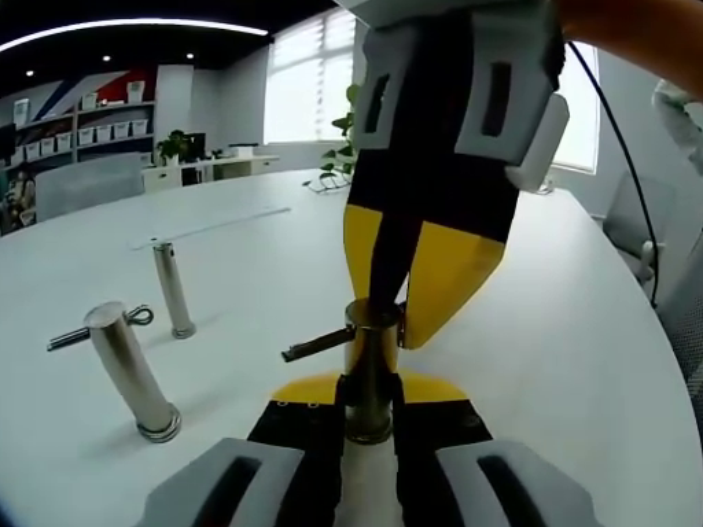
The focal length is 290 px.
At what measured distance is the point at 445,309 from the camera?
0.088 m

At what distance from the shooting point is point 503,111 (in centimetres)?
6.8

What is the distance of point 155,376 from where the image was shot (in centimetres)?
13.2

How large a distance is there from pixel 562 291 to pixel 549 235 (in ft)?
0.808

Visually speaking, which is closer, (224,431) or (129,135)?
(224,431)

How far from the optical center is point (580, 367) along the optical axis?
0.449 feet

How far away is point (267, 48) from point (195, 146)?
2.048 metres

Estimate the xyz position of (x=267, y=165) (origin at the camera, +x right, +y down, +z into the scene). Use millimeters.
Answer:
(-987, -1124, 3124)

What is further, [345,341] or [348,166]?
[348,166]

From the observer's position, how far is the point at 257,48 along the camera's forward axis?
141.71 inches

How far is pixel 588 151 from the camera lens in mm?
1512

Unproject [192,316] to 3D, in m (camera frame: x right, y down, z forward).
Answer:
(-0.120, 0.041, 0.193)

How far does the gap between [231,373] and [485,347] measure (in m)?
0.155

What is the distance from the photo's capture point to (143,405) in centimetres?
8.9

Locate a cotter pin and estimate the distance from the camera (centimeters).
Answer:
[317, 346], 8.4 centimeters

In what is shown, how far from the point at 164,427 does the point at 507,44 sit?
19.9 cm

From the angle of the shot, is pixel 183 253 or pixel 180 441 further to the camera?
pixel 183 253

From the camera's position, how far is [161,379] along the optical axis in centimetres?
13.1
